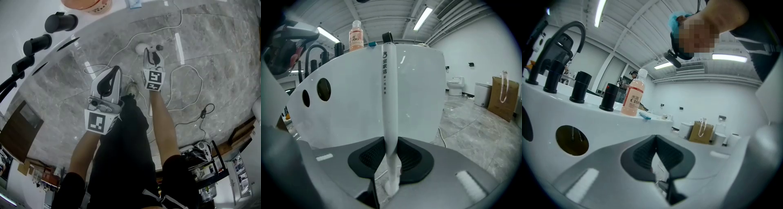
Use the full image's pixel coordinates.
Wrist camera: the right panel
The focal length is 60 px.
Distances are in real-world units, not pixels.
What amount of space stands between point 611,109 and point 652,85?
3.964m

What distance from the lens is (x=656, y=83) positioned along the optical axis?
4100 millimetres

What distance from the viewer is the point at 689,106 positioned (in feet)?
7.865

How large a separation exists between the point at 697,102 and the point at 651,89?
8.865 feet

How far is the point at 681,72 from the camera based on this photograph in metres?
2.363

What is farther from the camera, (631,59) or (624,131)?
(631,59)

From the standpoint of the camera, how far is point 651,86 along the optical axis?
3871mm

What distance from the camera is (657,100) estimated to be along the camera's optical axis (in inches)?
143.61

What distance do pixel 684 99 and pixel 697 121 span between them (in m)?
1.304

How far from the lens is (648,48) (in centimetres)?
186.2

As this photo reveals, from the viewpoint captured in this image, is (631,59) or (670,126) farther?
(631,59)

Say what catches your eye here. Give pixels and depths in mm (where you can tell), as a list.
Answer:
- curved black spout (577,24)
- brown paper bag (702,132): 1270 mm

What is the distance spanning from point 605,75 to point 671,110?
347.7cm

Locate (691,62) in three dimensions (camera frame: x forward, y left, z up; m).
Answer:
(1.925, -1.478, 1.630)

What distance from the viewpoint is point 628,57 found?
2385 millimetres

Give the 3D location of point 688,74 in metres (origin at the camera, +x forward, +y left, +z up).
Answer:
(2.297, -1.501, 1.296)

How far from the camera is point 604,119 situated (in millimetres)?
143

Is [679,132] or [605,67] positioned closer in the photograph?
[679,132]
